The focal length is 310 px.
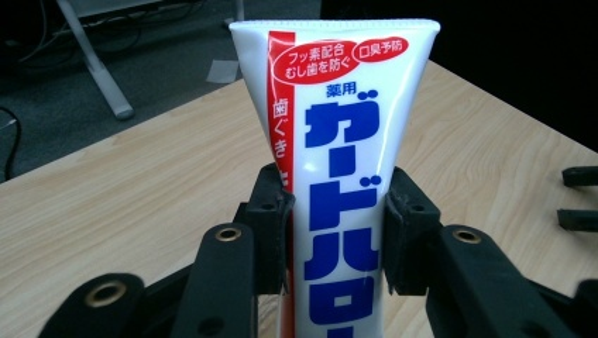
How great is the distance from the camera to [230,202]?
1.042 feet

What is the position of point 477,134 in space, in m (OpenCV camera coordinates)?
(0.238, -0.047, 0.406)

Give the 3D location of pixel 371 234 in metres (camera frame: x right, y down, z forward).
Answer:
(0.021, 0.019, 0.087)

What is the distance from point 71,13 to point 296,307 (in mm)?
1530

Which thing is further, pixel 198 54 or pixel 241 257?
pixel 198 54

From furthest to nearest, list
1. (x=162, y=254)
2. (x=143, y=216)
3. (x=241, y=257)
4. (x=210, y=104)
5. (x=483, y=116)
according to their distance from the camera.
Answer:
(x=483, y=116)
(x=210, y=104)
(x=143, y=216)
(x=162, y=254)
(x=241, y=257)

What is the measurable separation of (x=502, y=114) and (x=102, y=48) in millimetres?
1733

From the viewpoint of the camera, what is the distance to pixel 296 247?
0.285ft

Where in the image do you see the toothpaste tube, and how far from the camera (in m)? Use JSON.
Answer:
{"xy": [339, 141], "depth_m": 0.082}

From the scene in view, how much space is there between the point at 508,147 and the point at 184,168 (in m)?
0.407

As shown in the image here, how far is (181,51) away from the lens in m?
1.539

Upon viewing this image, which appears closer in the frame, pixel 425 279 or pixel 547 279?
pixel 425 279

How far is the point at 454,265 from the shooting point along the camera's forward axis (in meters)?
0.062

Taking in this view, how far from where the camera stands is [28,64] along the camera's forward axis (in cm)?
138.1

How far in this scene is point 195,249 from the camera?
28.4cm

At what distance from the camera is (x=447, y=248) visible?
6.7cm

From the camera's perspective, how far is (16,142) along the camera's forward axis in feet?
3.647
